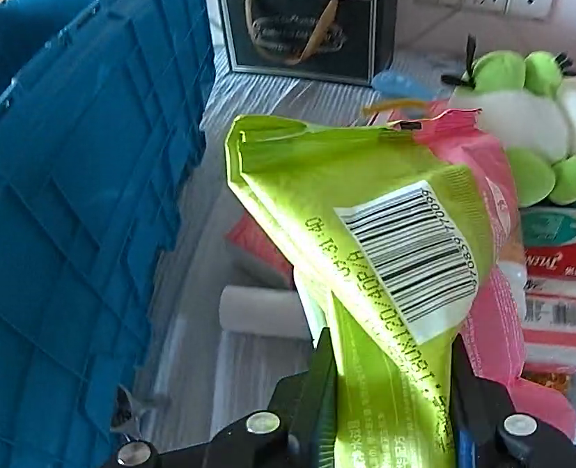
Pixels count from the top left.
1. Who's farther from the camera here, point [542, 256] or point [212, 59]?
point [212, 59]
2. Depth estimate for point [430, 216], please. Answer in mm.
99
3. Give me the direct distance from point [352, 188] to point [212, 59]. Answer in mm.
470
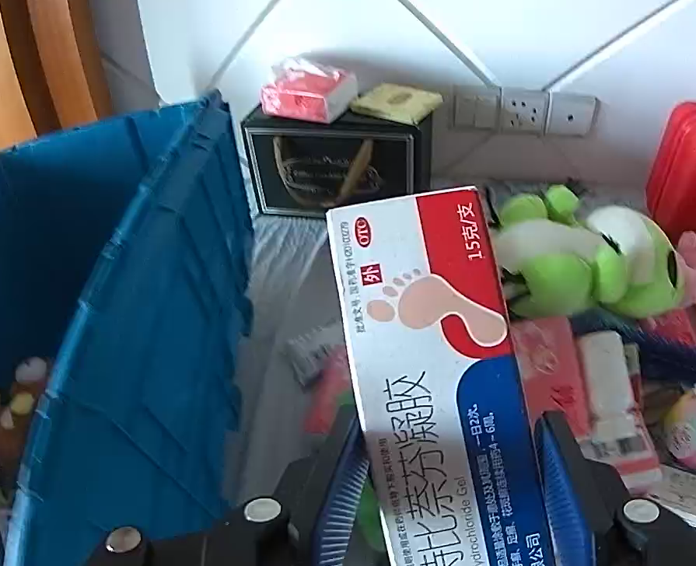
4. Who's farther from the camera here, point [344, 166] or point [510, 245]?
point [344, 166]
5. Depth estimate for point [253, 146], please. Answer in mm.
719
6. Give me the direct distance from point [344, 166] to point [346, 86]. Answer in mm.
120
